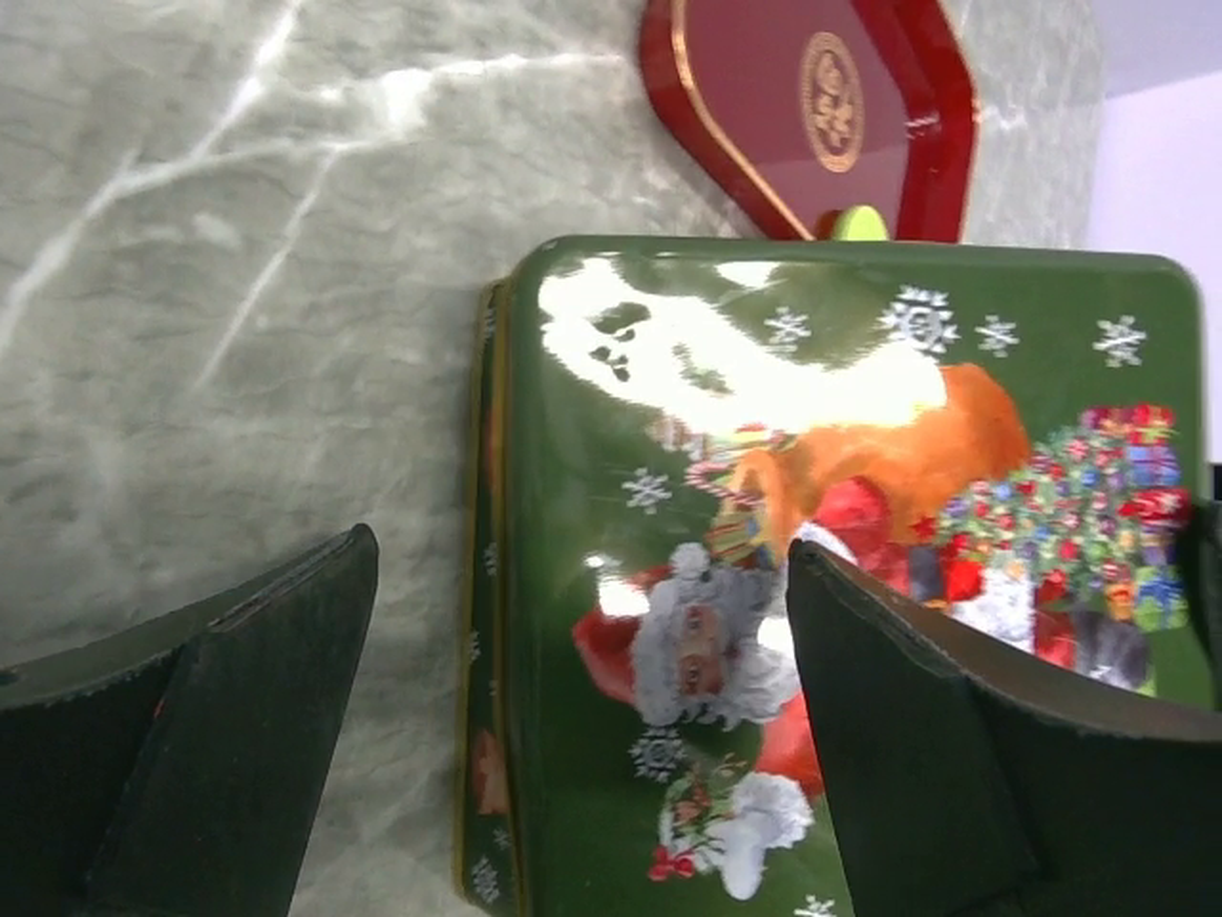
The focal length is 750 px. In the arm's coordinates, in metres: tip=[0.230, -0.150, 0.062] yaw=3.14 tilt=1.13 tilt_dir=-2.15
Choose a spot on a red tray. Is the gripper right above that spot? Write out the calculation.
Red tray: at (825, 106)
Going straight down, the gripper lands at: (569, 551)
Gap right in the picture ≈ 0.185 m
Gap up in the picture ≈ 0.164 m
Picture right, in the arm's axes = (cos(yaw), sin(yaw)) = (cos(3.14), sin(3.14)) = (-1.000, 0.002)
Picture up, in the arm's axes = (-sin(yaw), cos(yaw)) = (-0.002, -1.000)
Move = gap right × picture right + gap up × picture up = 0.185 × (-1.000, 0.002) + 0.164 × (-0.002, -1.000) = (-0.185, -0.164) m
New position = tip + move = (0.230, -0.150) + (-0.185, -0.164) = (0.045, -0.314) m
Distance to move = √((-0.185)² + (-0.164)²) = 0.247 m
Lined up (within 0.02 m)? 0.247 ≥ 0.02, so no
